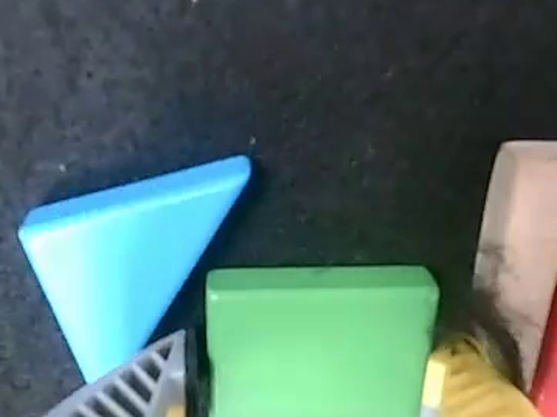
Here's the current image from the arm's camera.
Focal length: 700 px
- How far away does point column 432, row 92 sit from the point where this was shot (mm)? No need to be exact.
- About 103mm
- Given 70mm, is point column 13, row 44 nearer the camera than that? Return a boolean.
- False
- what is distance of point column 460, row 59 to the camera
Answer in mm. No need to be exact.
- About 102mm
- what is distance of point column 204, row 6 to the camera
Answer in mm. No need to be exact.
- About 95mm
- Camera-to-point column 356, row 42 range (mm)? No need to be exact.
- About 99mm
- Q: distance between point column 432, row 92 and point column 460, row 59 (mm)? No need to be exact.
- About 6mm
